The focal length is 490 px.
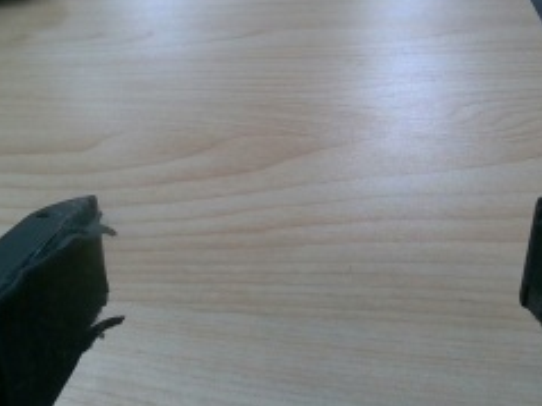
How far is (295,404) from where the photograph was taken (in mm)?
129

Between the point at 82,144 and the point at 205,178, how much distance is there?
65mm

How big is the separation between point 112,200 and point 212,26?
145 mm

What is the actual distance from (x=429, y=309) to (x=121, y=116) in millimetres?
161

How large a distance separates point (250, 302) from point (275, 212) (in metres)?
0.04

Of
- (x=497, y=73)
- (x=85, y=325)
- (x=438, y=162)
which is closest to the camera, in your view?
(x=85, y=325)

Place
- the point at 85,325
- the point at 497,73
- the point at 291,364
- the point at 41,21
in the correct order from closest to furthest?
the point at 85,325, the point at 291,364, the point at 497,73, the point at 41,21

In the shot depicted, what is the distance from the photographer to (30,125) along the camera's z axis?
23.2cm

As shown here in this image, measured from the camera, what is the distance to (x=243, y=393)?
0.434 ft

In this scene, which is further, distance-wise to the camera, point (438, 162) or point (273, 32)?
point (273, 32)

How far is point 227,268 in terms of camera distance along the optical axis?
0.530 feet

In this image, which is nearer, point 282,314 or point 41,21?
point 282,314

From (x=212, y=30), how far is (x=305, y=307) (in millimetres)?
193

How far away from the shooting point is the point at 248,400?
0.429 ft

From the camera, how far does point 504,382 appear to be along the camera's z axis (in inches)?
5.00

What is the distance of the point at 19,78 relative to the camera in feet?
0.88

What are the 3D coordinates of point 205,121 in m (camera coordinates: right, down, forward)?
(-0.029, -0.037, 0.221)

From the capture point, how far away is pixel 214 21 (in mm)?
293

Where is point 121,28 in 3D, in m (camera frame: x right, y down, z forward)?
(-0.092, -0.107, 0.299)

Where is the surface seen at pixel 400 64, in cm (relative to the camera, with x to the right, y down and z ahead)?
(6.3, -6.7, 23.8)

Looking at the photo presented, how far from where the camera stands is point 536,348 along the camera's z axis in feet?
0.43

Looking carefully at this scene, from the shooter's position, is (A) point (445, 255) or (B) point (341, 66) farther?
(B) point (341, 66)

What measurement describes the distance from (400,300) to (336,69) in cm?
13.3
